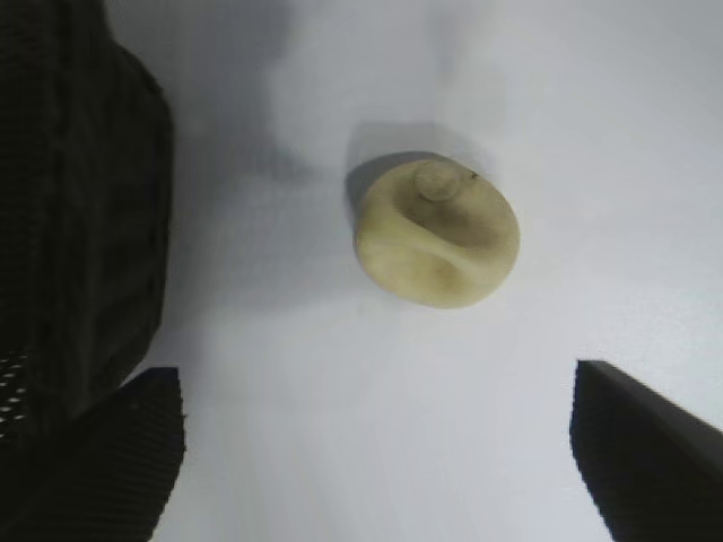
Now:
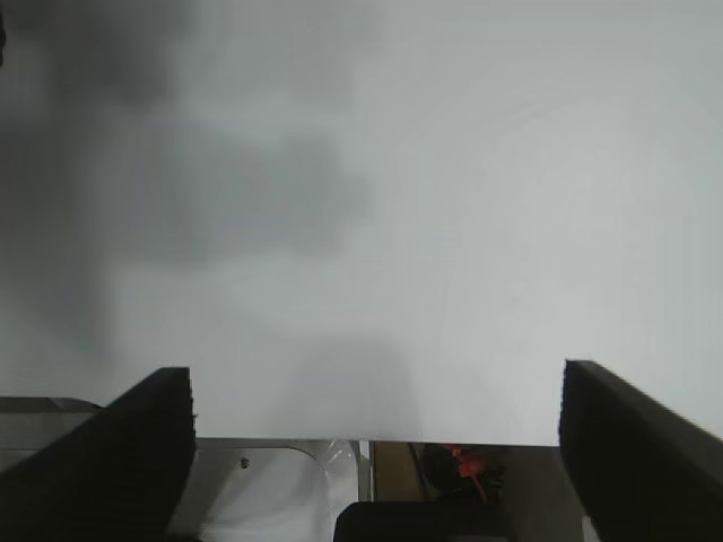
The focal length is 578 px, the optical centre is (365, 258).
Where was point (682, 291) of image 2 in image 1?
out of view
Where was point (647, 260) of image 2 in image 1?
out of view
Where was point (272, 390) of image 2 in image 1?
out of view
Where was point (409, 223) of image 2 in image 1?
out of view
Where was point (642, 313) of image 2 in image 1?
out of view
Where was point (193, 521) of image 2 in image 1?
out of view
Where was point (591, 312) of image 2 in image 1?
out of view
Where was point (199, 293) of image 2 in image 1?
out of view
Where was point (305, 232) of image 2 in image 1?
out of view
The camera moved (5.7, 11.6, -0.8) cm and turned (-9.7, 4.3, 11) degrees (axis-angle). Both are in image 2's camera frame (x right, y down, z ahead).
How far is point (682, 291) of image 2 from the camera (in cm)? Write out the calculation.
In image 1: out of view, so can't triangulate
Depth ≈ 30.0 cm
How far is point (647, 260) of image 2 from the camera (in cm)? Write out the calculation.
In image 1: out of view, so can't triangulate
Depth ≈ 29.7 cm
